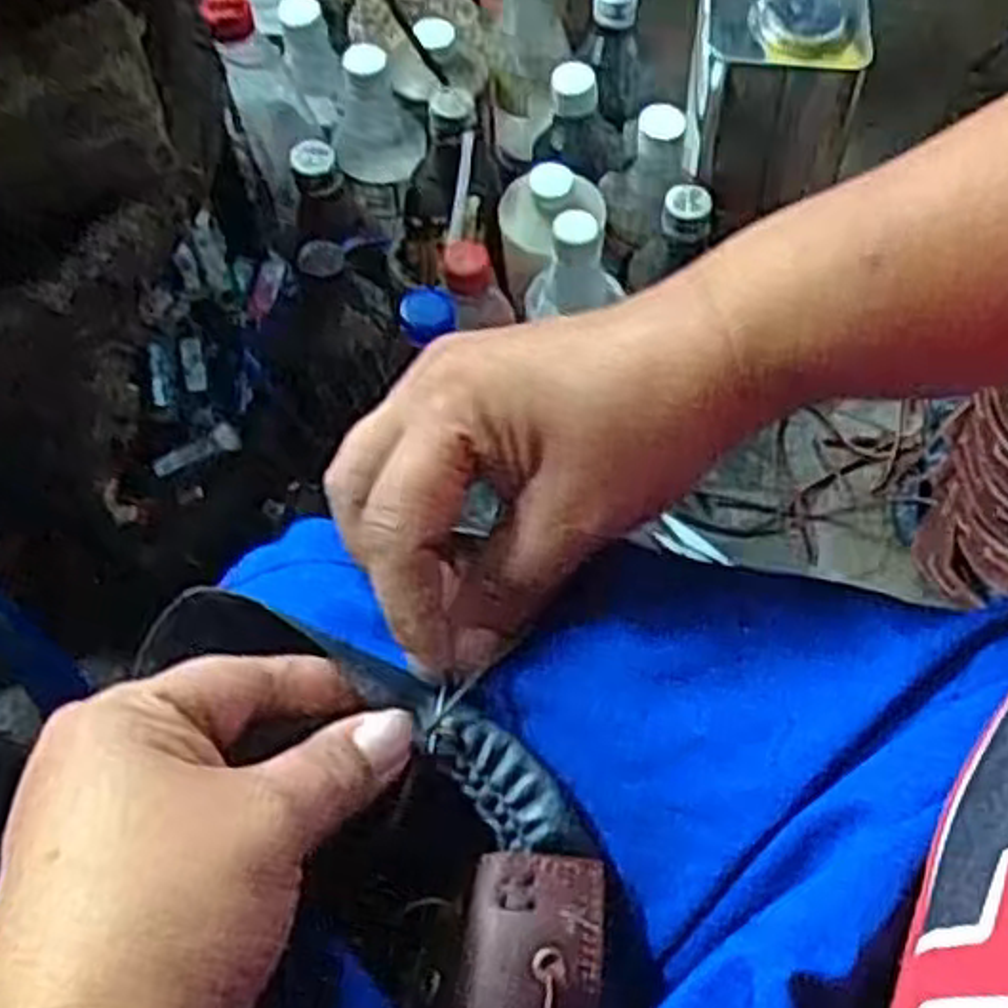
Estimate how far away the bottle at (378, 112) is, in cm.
81.3
